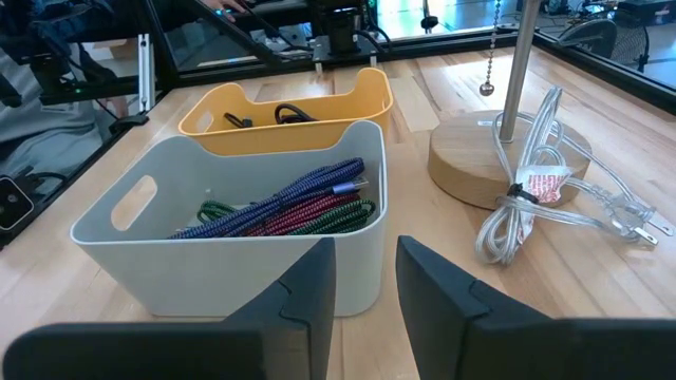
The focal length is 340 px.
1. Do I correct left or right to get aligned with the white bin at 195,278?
Left.
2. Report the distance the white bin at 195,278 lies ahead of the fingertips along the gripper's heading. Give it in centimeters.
8.0 cm.
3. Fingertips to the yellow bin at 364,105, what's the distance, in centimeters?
32.4 cm.
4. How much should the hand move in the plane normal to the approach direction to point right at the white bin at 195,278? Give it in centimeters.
Left by 9.6 cm, then down by 6.7 cm.
